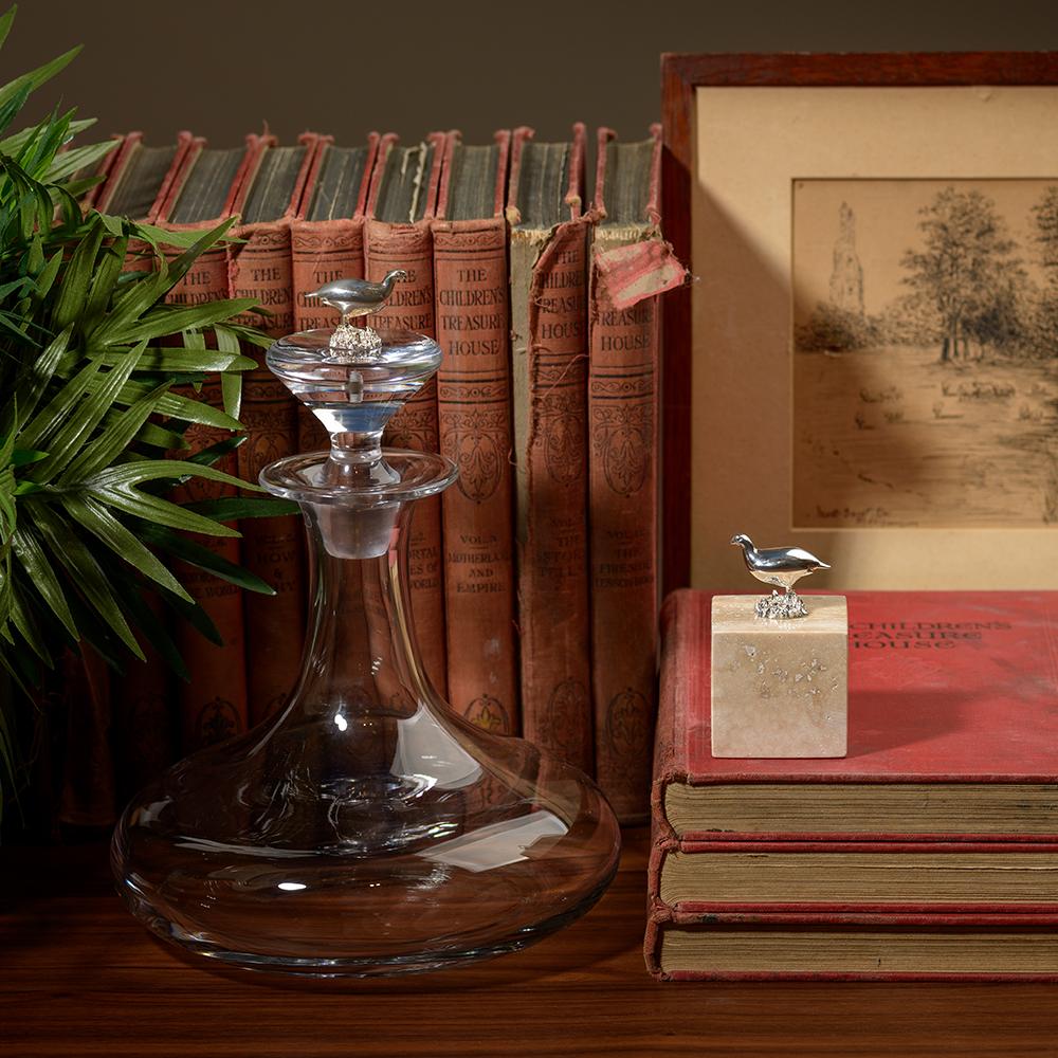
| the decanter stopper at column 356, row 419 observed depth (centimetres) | 96.3 |
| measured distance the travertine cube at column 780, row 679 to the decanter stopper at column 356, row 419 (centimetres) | 18.1 |
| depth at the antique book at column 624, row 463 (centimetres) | 106.9 |
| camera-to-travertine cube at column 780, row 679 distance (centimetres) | 95.0 |
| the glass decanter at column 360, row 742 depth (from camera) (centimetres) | 100.5 |
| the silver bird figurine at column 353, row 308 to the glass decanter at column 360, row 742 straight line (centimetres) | 16.7 |
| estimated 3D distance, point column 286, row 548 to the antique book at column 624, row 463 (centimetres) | 14.4 |
